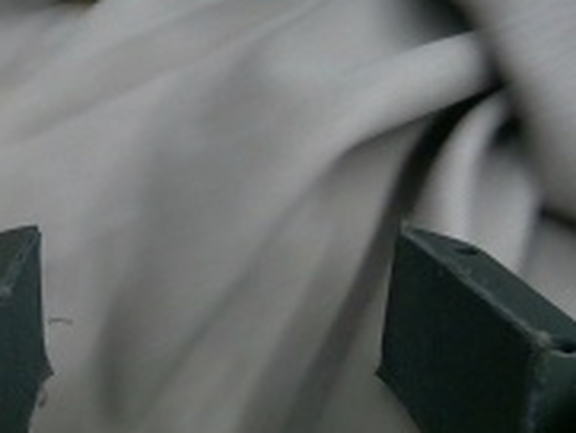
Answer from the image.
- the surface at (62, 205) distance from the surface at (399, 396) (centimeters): 6
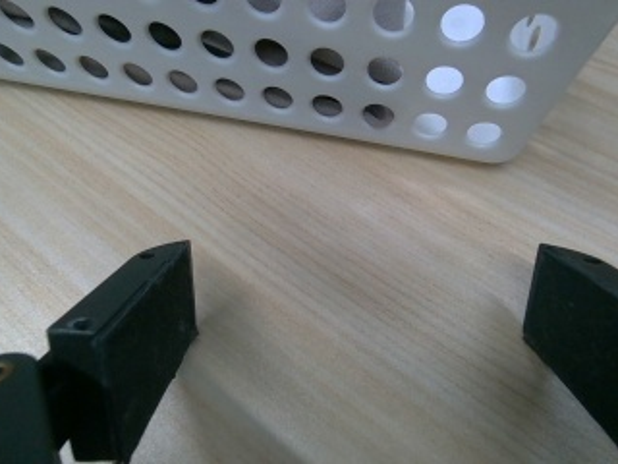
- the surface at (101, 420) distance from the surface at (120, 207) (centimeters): 8
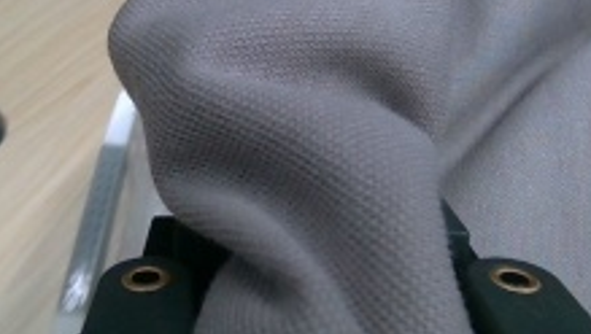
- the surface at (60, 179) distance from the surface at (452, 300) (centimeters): 30
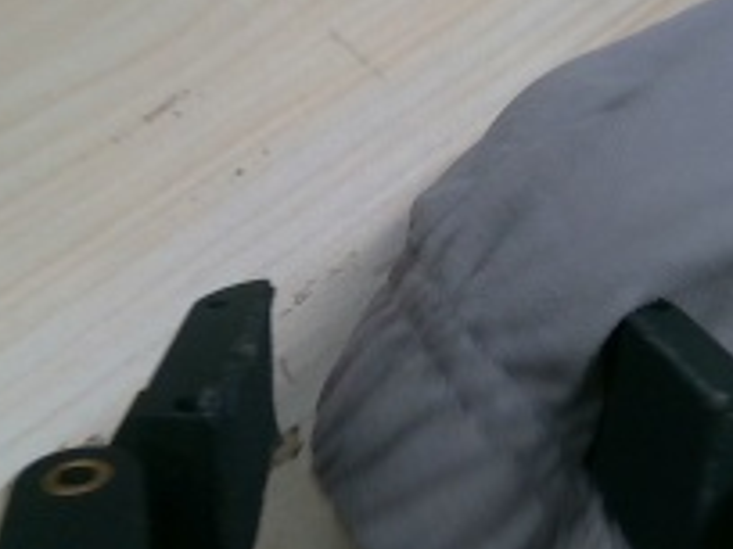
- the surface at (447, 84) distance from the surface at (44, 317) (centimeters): 10
